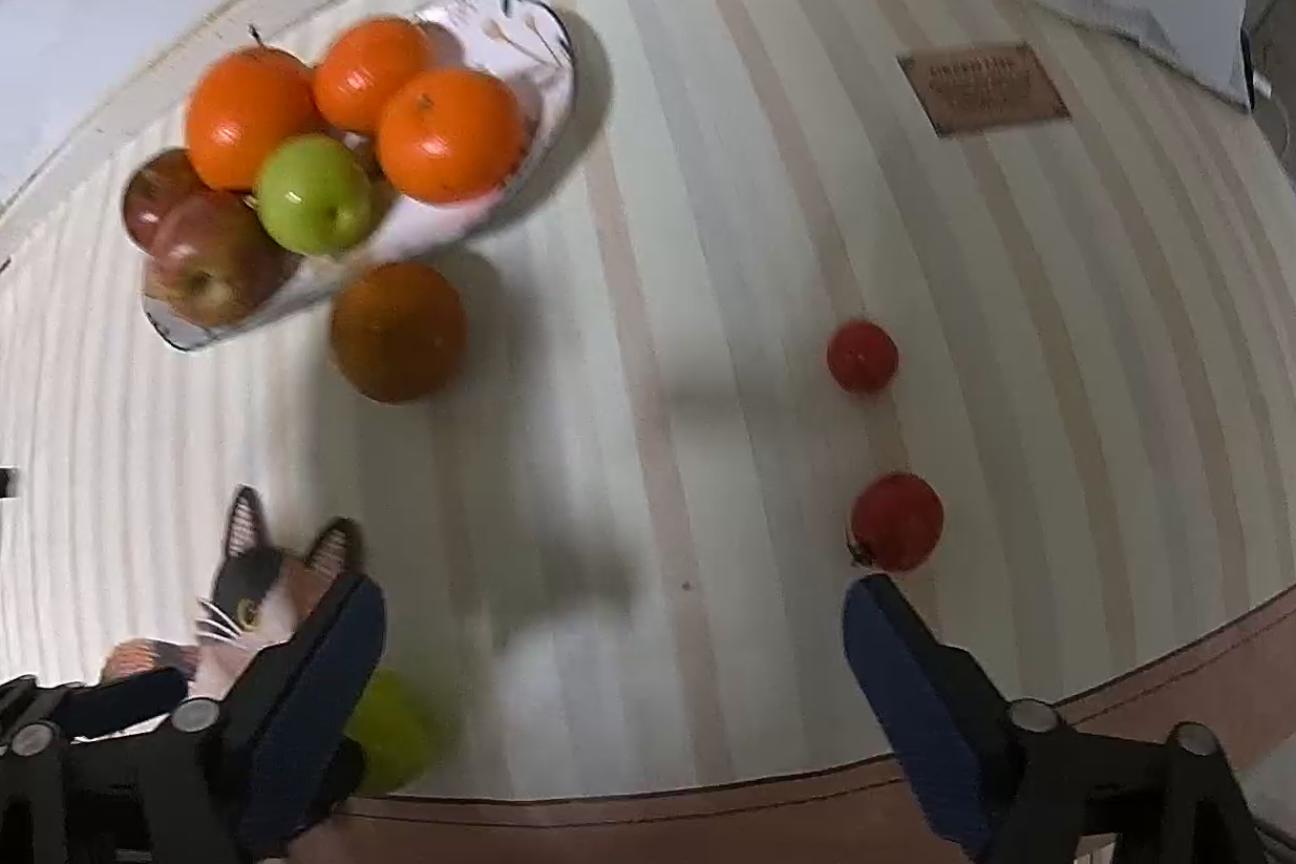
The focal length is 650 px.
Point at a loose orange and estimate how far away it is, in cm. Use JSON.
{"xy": [397, 332], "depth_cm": 22.3}
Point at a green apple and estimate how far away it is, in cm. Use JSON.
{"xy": [315, 193], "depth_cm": 24.8}
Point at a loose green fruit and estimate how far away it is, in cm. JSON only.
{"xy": [397, 730], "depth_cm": 20.6}
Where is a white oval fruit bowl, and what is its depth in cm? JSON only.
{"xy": [548, 54], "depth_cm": 26.8}
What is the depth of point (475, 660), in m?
0.239
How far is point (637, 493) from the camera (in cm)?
23.7
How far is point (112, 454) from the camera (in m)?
0.328
